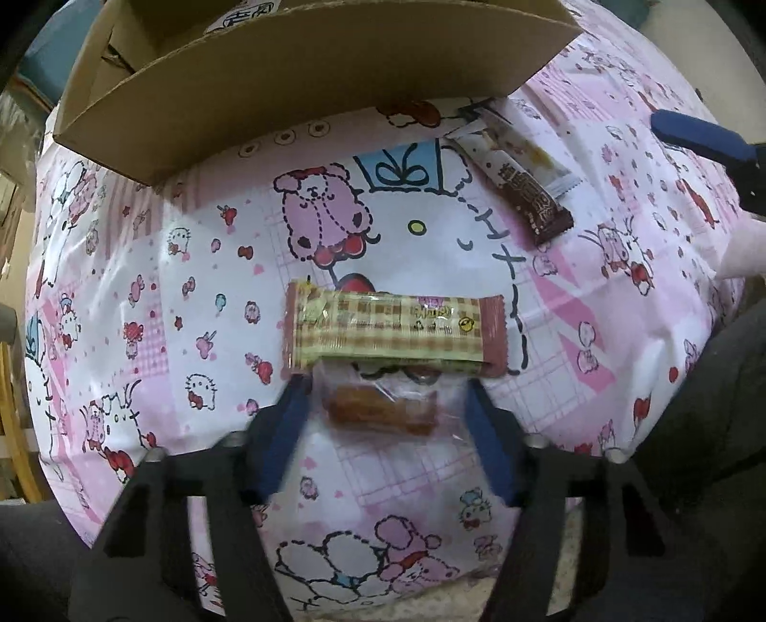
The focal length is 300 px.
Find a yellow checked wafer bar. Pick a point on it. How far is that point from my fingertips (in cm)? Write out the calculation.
Where the fingertips would meet: pixel (384, 383), depth ≈ 13.1 cm
Yellow checked wafer bar: pixel (395, 329), depth ≈ 11.6 cm
Forward = object depth - fingertip depth = 11.6 - 13.1 = -1.5 cm
Right of the fingertips ≈ 0.4 cm
Down from the fingertips ≈ -2.6 cm
Distance = sqrt(forward^2 + right^2 + down^2) = sqrt((-1.5)^2 + 0.4^2 + (-2.6)^2) = 3.0 cm
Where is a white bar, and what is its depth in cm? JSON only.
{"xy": [526, 142], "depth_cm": 13.9}
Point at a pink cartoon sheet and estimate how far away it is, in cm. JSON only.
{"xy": [142, 286], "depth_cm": 12.4}
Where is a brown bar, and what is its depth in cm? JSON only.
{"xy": [531, 200], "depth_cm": 13.5}
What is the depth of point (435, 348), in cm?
11.7
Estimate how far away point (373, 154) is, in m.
0.152
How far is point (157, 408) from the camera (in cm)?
10.9
